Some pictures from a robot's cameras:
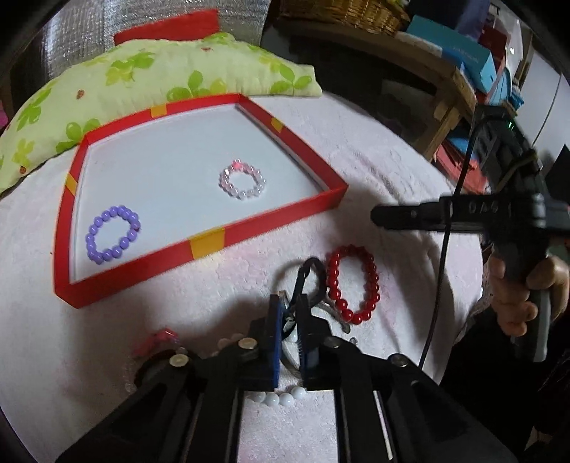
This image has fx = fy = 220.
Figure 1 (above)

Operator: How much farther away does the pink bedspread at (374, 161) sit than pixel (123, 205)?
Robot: about 6.0 in
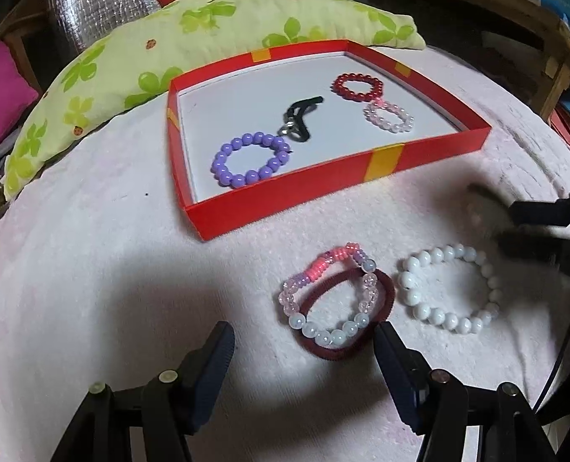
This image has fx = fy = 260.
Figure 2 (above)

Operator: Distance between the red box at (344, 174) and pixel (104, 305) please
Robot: about 7.1 in
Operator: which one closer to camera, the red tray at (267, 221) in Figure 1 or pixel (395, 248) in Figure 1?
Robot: the red tray at (267, 221) in Figure 1
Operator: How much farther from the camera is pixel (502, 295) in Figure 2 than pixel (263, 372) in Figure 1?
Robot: 1.8 in
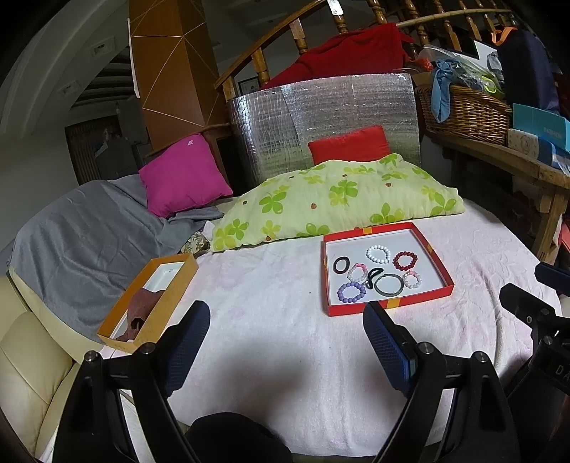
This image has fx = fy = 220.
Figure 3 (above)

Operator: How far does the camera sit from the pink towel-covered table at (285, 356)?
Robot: about 13.8 in
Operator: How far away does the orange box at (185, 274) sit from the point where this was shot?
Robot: about 23.8 in
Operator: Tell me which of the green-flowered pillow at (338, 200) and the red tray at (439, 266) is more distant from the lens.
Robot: the green-flowered pillow
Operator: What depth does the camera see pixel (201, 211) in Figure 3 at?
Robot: about 34.9 in
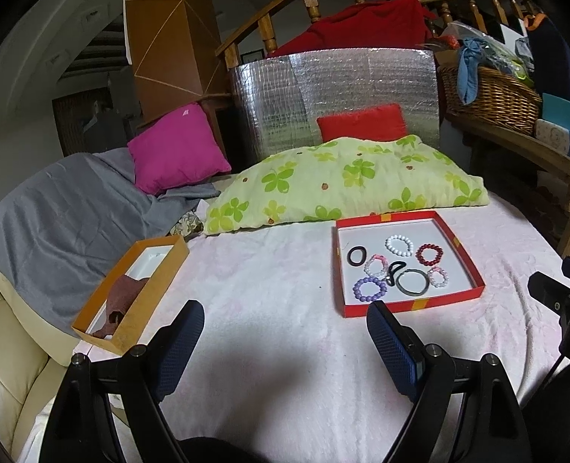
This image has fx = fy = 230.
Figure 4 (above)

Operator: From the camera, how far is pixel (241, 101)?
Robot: about 40.5 in
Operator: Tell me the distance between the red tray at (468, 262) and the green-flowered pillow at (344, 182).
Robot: about 14.7 in
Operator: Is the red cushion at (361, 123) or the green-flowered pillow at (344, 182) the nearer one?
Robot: the green-flowered pillow
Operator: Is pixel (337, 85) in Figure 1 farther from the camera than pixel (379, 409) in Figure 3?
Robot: yes
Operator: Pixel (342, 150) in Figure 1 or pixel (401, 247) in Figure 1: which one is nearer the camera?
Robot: pixel (401, 247) in Figure 1
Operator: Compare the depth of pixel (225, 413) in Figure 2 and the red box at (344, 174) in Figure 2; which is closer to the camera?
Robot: pixel (225, 413) in Figure 2
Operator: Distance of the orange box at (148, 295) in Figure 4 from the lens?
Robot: about 17.0 in
